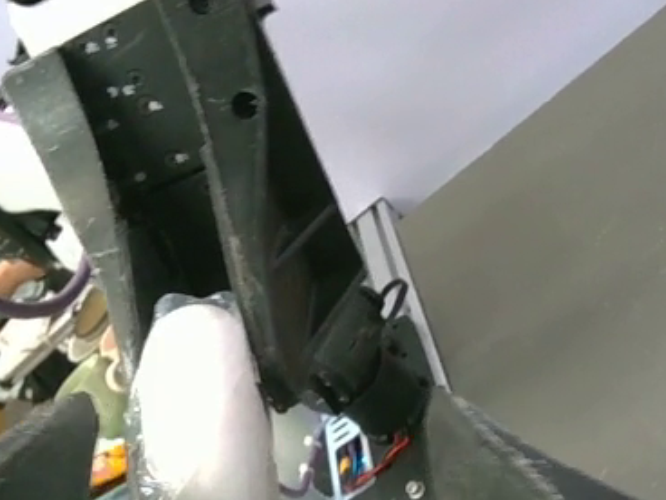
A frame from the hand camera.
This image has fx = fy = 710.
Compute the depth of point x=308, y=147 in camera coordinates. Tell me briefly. Around 22.0cm.
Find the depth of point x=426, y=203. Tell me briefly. Maybe 76.9cm.
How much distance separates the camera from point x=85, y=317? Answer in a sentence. The camera is 102.6cm from point x=85, y=317.
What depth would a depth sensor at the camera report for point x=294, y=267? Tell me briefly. Maybe 20.8cm.
